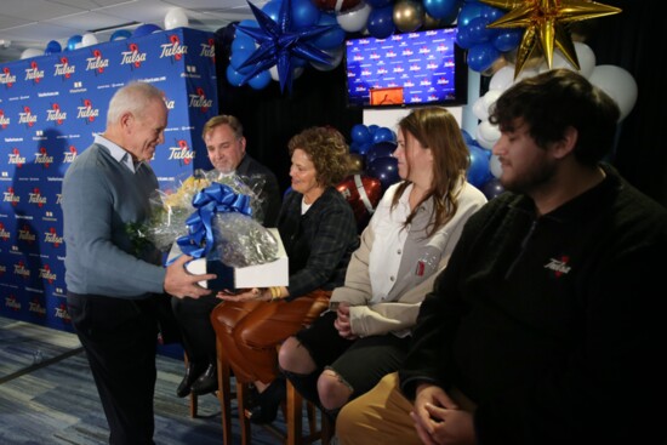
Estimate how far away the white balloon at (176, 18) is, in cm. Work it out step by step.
Opposite edges: (163, 19), (188, 19)
Actual size ~ 21.2 cm
Size in pixels = 188 - 163 = 25 px
Focal length ~ 470 px
Depth = focal length * actual size / size in pixels = 470 * 21.2 / 25 = 398.6 cm
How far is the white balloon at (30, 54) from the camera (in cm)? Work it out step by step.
Opposite edges: (20, 55), (43, 51)
Actual size ~ 26.8 cm
Size in pixels = sqrt((43 - 20)**2 + (55 - 51)**2) = 23 px
Depth = focal length * actual size / size in pixels = 470 * 26.8 / 23 = 547.7 cm
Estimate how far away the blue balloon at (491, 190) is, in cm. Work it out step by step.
Opposite edges: (483, 193), (499, 181)
Actual size ~ 12.4 cm
Size in pixels = sqrt((499 - 483)**2 + (193 - 181)**2) = 20 px
Depth = focal length * actual size / size in pixels = 470 * 12.4 / 20 = 291.4 cm
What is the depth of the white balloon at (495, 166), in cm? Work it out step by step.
Opposite edges: (493, 154), (497, 178)
Actual size ~ 14.7 cm
Size in pixels = sqrt((497 - 493)**2 + (178 - 154)**2) = 24 px
Depth = focal length * actual size / size in pixels = 470 * 14.7 / 24 = 287.9 cm
